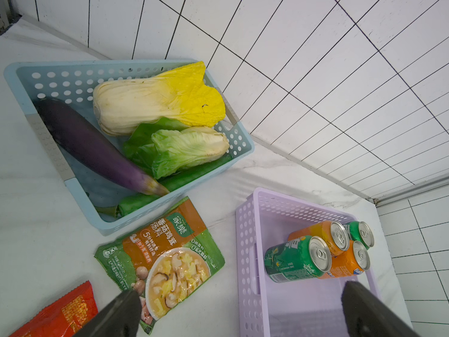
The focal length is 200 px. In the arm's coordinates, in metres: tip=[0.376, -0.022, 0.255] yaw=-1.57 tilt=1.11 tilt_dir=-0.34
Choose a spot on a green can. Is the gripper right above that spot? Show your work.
Green can: at (301, 259)
Where the gripper would land: (129, 304)
Offset right in the image ≈ 0.226 m
Offset up in the image ≈ 0.061 m
Image right, in the arm's axes = (cos(yaw), sin(yaw)) = (cos(-1.57), sin(-1.57)) = (0.001, -1.000)
Image up, in the arm's axes = (-sin(yaw), cos(yaw)) = (1.000, 0.001)
Move = offset right × image right + offset up × image up = 0.226 × (0.001, -1.000) + 0.061 × (1.000, 0.001) = (0.061, -0.226) m
Target = tip + move = (0.376, -0.022) + (0.061, -0.226) = (0.437, -0.248) m
Distance to move = √(0.061² + (-0.226)²) = 0.234 m
Lined up (within 0.02 m)? 0.234 ≥ 0.02, so no
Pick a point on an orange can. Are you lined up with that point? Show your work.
Orange can: at (329, 230)
Where the gripper would land: (129, 304)
Offset right in the image ≈ 0.301 m
Offset up in the image ≈ 0.115 m
Image right, in the arm's axes = (cos(yaw), sin(yaw)) = (cos(-1.57), sin(-1.57)) = (0.001, -1.000)
Image up, in the arm's axes = (-sin(yaw), cos(yaw)) = (1.000, 0.001)
Move = offset right × image right + offset up × image up = 0.301 × (0.001, -1.000) + 0.115 × (1.000, 0.001) = (0.115, -0.301) m
Target = tip + move = (0.376, -0.022) + (0.115, -0.301) = (0.491, -0.323) m
Distance to move = √(0.115² + (-0.301)²) = 0.322 m
Lined up (within 0.02 m)? 0.322 ≥ 0.02, so no
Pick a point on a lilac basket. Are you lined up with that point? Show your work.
Lilac basket: at (302, 332)
Where the gripper would land: (129, 304)
Offset right in the image ≈ 0.331 m
Offset up in the image ≈ -0.041 m
Image right, in the arm's axes = (cos(yaw), sin(yaw)) = (cos(-1.57), sin(-1.57)) = (0.001, -1.000)
Image up, in the arm's axes = (-sin(yaw), cos(yaw)) = (1.000, 0.001)
Move = offset right × image right + offset up × image up = 0.331 × (0.001, -1.000) + (-0.041) × (1.000, 0.001) = (-0.041, -0.331) m
Target = tip + move = (0.376, -0.022) + (-0.041, -0.331) = (0.335, -0.353) m
Distance to move = √((-0.041)² + (-0.331)²) = 0.334 m
Lined up (within 0.02 m)? 0.334 ≥ 0.02, so no
